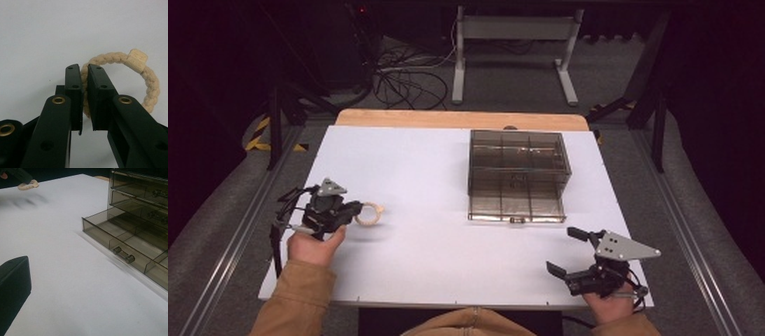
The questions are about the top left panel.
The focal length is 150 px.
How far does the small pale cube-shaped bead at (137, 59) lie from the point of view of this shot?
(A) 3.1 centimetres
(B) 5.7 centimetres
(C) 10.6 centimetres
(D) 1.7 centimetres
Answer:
(C)
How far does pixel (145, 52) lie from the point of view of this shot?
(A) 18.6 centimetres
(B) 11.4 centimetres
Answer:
(A)
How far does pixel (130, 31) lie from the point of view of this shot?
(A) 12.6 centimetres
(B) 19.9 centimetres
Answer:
(B)
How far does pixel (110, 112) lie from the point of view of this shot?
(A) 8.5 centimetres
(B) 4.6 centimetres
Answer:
(A)
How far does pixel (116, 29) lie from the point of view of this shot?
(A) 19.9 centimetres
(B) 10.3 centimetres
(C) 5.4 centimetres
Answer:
(A)
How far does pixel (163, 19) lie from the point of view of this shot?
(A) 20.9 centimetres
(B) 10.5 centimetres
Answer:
(A)
